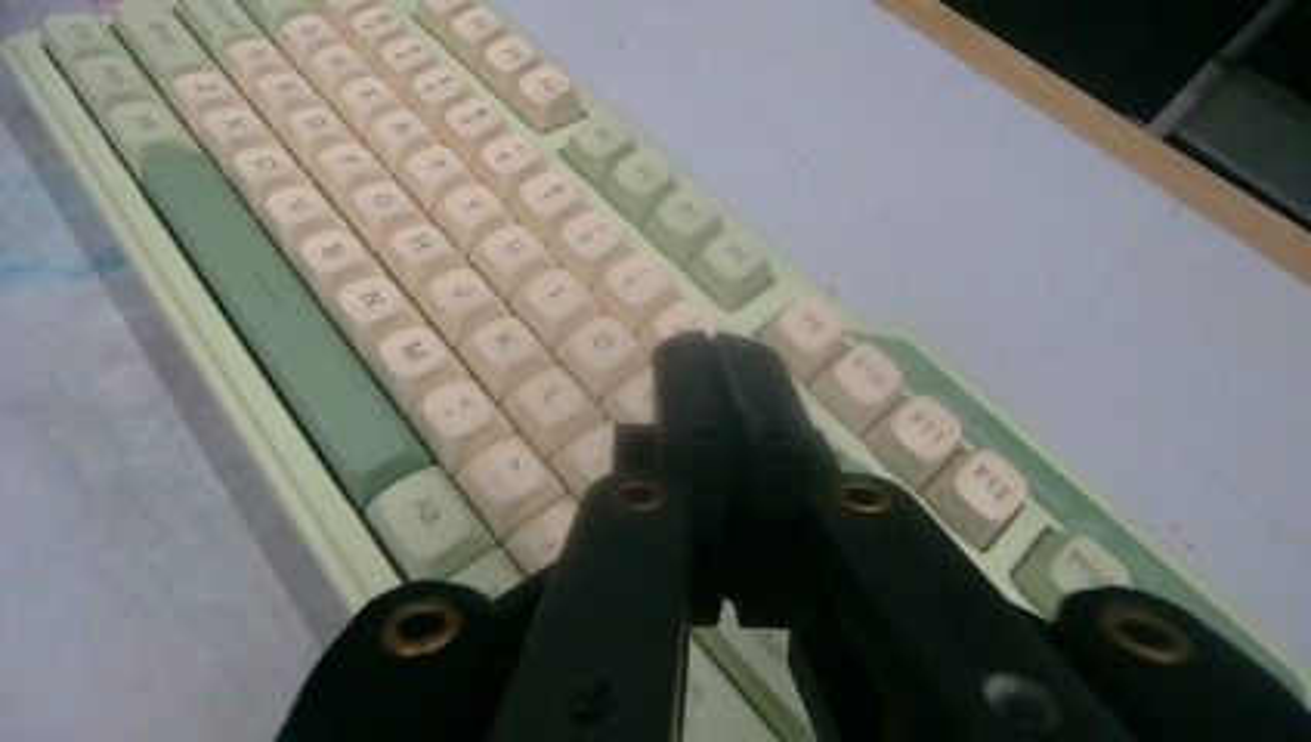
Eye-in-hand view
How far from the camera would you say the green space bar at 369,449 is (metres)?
Approximately 0.142 metres.
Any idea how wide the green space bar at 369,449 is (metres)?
About 0.017 metres across.
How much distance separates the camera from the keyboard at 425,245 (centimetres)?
Approximately 17.4 centimetres.
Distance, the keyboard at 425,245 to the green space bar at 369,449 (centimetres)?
About 5.9 centimetres.
